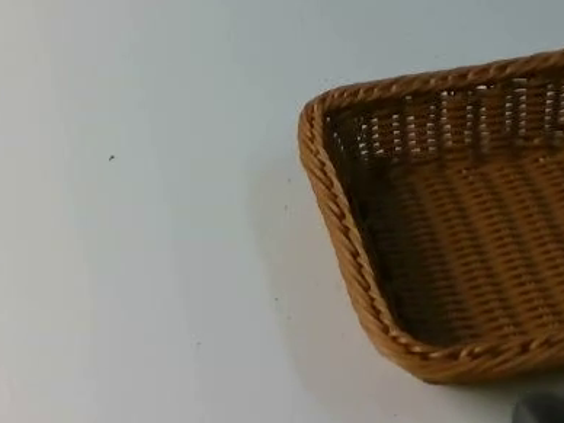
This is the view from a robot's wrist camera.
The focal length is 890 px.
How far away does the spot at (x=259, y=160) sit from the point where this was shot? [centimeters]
57.9 cm

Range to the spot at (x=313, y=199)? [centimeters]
55.8 cm

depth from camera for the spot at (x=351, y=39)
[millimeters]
659 mm

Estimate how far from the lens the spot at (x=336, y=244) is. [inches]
18.5 in

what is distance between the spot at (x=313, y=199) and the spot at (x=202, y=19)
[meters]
0.197 m

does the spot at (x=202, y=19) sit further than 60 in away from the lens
no

